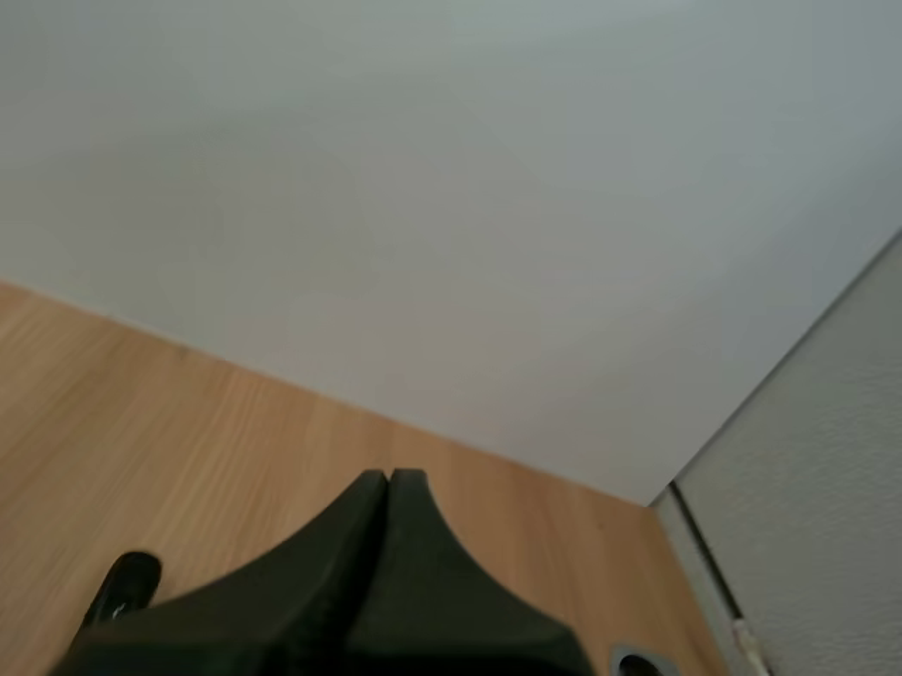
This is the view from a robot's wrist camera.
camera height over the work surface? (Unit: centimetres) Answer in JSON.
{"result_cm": 34.9}
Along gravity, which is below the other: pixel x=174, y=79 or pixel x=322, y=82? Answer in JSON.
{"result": "pixel x=174, y=79"}
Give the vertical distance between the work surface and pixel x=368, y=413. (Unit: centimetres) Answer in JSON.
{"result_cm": 0.0}
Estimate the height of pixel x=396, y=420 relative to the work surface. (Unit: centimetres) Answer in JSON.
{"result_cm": 0.0}
